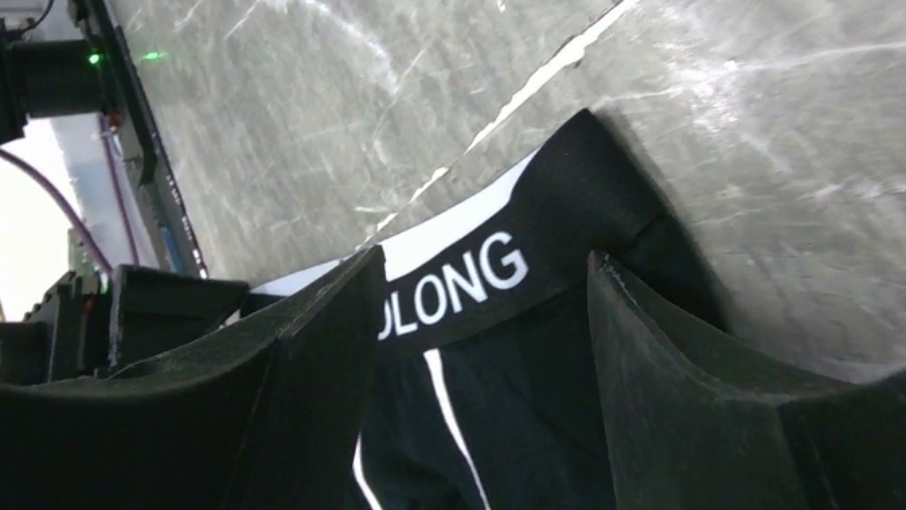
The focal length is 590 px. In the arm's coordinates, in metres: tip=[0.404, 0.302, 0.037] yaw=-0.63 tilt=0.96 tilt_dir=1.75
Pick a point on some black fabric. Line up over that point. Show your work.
Black fabric: pixel (585, 205)
Where the gripper would land: (534, 243)
Offset right in the picture ≈ 0.017 m
Offset up in the picture ≈ 0.015 m
Picture right, in the arm's axes = (cos(yaw), sin(yaw)) = (cos(-0.63), sin(-0.63)) = (0.808, -0.589)
Picture up, in the arm's axes = (-sin(yaw), cos(yaw)) = (0.589, 0.808)
Move = offset right × picture right + offset up × picture up = 0.017 × (0.808, -0.589) + 0.015 × (0.589, 0.808) = (0.023, 0.002) m
Target = tip + move = (0.404, 0.302) + (0.023, 0.002) = (0.427, 0.304) m
Distance to move = √(0.023² + 0.002²) = 0.023 m
Lined up to begin with (within 0.02 m)? 0.023 ≥ 0.02, so no
